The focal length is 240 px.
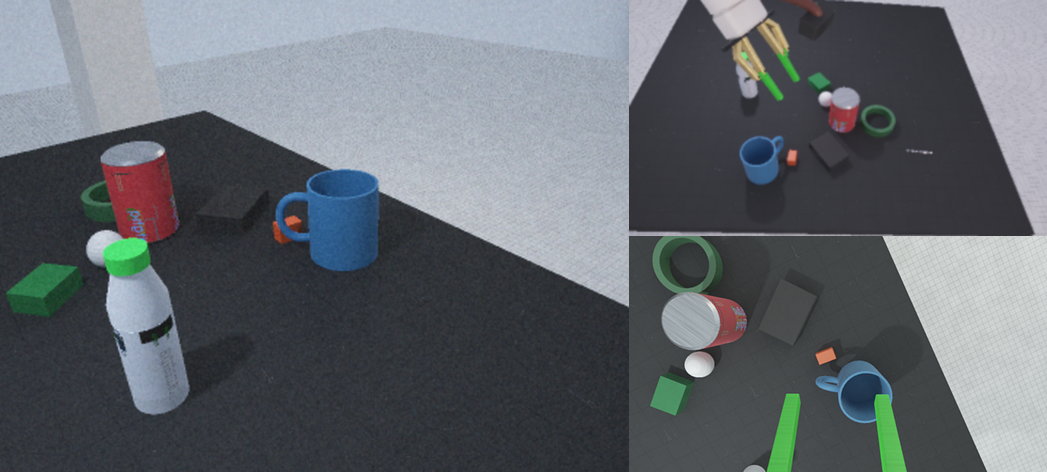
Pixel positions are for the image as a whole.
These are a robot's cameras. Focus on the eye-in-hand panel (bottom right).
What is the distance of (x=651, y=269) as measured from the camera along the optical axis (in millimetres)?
400

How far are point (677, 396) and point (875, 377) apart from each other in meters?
0.339

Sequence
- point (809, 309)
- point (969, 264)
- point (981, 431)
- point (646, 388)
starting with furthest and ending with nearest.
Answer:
point (981, 431) > point (969, 264) > point (646, 388) > point (809, 309)

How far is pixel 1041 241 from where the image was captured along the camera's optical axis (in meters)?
1.127

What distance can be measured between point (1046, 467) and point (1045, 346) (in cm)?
66.1

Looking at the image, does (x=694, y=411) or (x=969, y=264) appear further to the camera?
(x=969, y=264)

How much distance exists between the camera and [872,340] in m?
0.429

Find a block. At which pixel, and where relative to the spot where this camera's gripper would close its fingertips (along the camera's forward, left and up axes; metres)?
[825,355], offset (0.259, 0.020, 0.025)

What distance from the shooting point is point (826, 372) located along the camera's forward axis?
43.4cm

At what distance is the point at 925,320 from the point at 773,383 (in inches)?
36.50

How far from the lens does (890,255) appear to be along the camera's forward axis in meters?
0.409

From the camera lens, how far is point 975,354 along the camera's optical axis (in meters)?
1.194

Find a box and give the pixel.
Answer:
(787, 312)

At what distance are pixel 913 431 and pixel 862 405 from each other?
4.67 inches

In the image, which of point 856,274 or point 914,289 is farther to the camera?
point 914,289

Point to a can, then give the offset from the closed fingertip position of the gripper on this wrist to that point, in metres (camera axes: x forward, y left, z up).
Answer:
(702,320), offset (0.160, 0.172, 0.070)

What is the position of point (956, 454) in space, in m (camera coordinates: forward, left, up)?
(0.465, -0.229, -0.194)

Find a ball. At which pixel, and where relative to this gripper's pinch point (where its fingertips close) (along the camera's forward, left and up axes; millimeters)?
(699, 364), offset (237, 219, 11)

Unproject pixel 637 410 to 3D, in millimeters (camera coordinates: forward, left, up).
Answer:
(433, 358, -100)

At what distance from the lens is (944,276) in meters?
1.136

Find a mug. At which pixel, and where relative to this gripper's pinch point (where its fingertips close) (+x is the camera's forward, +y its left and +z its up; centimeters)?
(857,390), offset (28.9, -3.6, -3.8)

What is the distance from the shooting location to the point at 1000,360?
1.202m
